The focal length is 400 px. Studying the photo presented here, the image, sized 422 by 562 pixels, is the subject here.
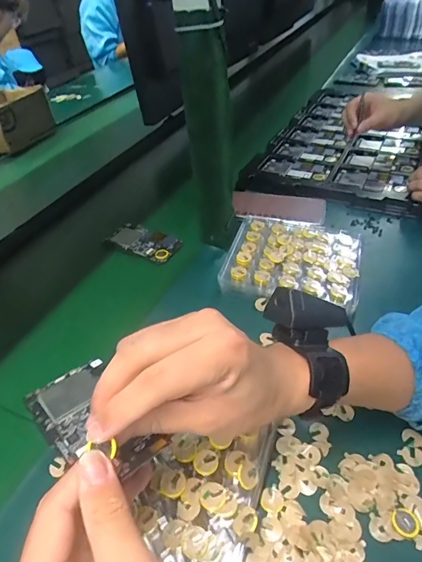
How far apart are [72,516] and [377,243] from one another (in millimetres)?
545

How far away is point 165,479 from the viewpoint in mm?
314

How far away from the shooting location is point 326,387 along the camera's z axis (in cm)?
29.9

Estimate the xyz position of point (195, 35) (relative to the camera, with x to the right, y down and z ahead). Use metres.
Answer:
(-0.016, -0.254, 0.407)

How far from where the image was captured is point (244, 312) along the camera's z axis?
1.903 feet

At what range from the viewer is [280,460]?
361 mm

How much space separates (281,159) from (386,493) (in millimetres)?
610

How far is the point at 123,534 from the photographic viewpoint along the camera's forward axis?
20.0cm

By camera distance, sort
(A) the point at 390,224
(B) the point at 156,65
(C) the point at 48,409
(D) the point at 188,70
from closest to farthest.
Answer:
(C) the point at 48,409
(D) the point at 188,70
(A) the point at 390,224
(B) the point at 156,65

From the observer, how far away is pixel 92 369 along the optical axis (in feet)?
1.10

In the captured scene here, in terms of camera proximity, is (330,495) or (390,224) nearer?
(330,495)

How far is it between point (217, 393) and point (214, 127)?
35.8cm

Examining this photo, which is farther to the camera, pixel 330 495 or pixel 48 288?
pixel 48 288

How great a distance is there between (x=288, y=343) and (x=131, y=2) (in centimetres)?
76.3

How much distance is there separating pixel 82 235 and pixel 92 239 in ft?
0.09

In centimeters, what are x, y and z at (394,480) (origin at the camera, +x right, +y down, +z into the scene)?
(15.6, 16.9, 34.0)

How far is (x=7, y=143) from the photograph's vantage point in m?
0.94

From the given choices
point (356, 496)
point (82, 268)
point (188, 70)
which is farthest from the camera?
point (82, 268)

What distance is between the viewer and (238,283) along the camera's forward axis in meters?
0.51

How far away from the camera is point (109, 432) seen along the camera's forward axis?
0.725 feet

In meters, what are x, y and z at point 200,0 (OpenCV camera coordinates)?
(-0.011, -0.279, 0.390)

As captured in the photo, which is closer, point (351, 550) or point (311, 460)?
point (351, 550)

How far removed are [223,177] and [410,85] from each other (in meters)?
0.93
